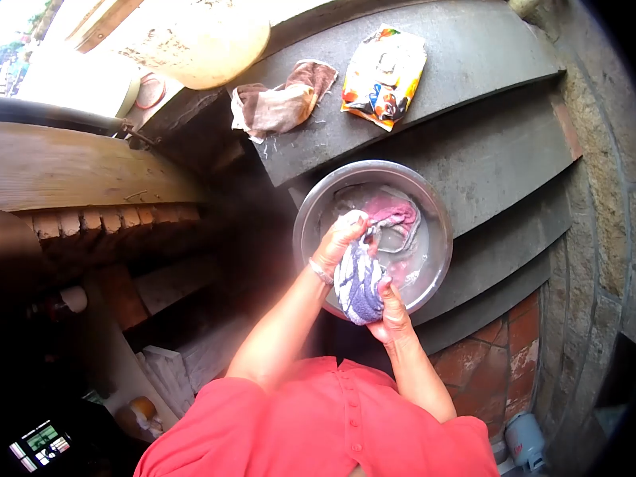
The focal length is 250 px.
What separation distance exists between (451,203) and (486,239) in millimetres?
291

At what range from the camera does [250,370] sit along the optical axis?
1.041 ft

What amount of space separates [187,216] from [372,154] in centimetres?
55.3

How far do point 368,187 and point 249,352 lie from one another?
43.0 centimetres

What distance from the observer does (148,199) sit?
1.572 feet

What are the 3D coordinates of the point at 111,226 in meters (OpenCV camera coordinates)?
(-0.422, -0.025, 0.372)

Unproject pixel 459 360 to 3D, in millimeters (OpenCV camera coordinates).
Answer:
(807, 664, 1066)

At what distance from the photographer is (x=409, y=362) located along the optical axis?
338 mm

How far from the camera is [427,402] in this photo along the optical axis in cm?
30.2

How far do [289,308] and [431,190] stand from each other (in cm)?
36.3

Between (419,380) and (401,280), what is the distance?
274 millimetres

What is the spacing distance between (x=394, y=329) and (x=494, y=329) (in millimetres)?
1119

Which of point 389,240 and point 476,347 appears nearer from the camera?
point 389,240

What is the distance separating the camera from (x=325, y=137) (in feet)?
1.53

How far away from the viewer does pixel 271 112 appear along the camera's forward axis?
0.43 meters

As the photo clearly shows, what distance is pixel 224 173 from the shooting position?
796 millimetres

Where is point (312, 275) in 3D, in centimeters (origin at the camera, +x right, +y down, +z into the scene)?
(-0.8, 5.8, 38.1)

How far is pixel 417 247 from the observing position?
1.797 ft

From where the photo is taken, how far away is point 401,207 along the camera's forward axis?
534 mm
